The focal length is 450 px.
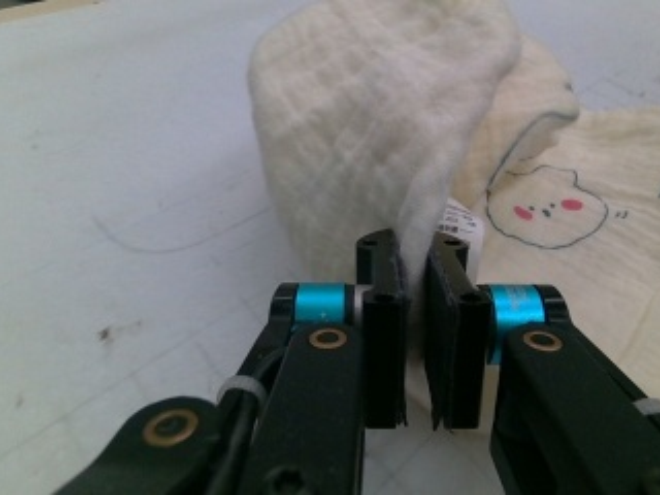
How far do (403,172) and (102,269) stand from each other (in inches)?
4.71

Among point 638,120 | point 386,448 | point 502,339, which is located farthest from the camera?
point 638,120

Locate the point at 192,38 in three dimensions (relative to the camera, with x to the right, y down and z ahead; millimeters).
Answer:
(-84, -129, 281)

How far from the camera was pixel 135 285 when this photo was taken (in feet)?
0.527

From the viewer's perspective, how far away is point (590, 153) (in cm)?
21.5

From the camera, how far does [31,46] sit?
268mm

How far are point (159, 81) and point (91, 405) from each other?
0.178 m

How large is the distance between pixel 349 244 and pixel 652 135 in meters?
0.205

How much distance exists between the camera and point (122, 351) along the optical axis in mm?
145

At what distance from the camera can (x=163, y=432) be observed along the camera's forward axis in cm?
5.7

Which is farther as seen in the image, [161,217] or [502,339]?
[161,217]

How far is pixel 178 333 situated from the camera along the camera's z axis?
14.9 cm

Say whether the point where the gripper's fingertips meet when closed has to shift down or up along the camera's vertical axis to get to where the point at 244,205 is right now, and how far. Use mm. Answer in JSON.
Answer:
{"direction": "up", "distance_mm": 25}

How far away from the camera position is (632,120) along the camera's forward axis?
234 millimetres

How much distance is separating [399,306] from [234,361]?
8.2cm

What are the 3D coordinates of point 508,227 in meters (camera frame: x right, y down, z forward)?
(0.074, -0.008, 0.181)

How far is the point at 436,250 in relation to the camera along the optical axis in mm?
96

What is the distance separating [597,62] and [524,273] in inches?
7.81

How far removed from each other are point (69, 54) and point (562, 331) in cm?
29.5

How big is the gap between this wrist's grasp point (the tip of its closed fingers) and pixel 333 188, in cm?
3.1

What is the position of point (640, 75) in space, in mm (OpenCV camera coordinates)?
(197, -110, 269)

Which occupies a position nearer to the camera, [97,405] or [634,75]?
[97,405]

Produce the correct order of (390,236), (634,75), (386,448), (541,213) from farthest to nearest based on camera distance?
1. (634,75)
2. (541,213)
3. (386,448)
4. (390,236)

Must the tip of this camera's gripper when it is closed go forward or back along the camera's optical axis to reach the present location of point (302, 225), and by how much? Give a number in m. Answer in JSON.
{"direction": "forward", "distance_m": 0.027}

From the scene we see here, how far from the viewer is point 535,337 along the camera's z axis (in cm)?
7.1

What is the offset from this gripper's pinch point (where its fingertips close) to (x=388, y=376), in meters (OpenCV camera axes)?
(-0.008, 0.016, -0.033)

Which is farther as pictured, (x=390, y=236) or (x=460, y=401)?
(x=390, y=236)
